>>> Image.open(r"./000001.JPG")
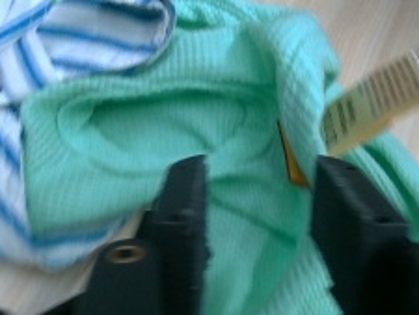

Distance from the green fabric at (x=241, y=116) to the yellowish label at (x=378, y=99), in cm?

In the real scene, the yellowish label at (x=378, y=99) and the green fabric at (x=241, y=116) are separated by 6.0 cm, point to point.

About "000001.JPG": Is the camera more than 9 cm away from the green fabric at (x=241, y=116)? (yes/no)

Yes

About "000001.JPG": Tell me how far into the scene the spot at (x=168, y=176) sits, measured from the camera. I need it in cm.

The spot at (x=168, y=176) sits 9.4 cm from the camera.

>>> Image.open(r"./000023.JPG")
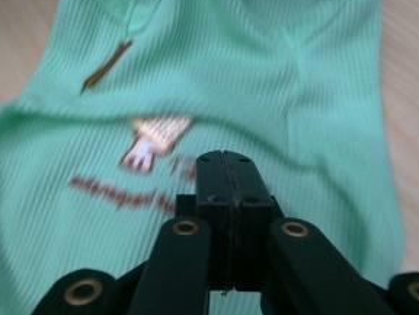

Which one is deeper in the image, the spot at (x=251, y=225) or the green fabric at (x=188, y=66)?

Between the green fabric at (x=188, y=66) and the spot at (x=251, y=225), the greater distance from the camera belongs to the green fabric at (x=188, y=66).

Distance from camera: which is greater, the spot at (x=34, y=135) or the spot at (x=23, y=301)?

Looking at the spot at (x=34, y=135) and the spot at (x=23, y=301), the one further back is the spot at (x=34, y=135).

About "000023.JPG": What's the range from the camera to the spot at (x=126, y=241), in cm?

The depth of the spot at (x=126, y=241) is 10.5 cm.

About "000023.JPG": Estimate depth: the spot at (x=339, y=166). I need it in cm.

From where the picture was taken, the spot at (x=339, y=166) is about 13.8 cm away.

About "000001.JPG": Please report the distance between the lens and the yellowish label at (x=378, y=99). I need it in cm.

The depth of the yellowish label at (x=378, y=99) is 12.1 cm.

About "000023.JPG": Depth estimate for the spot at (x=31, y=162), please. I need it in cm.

The spot at (x=31, y=162) sits 14.0 cm from the camera.

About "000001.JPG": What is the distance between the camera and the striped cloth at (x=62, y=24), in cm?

From the lens, the striped cloth at (x=62, y=24) is about 16.9 cm away.

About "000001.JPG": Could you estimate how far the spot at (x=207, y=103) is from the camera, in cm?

The spot at (x=207, y=103) is at a depth of 16.7 cm.

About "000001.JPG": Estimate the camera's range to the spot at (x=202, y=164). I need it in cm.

The camera is separated from the spot at (x=202, y=164) by 9.9 cm.

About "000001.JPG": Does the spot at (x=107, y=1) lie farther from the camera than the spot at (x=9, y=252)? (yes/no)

Yes

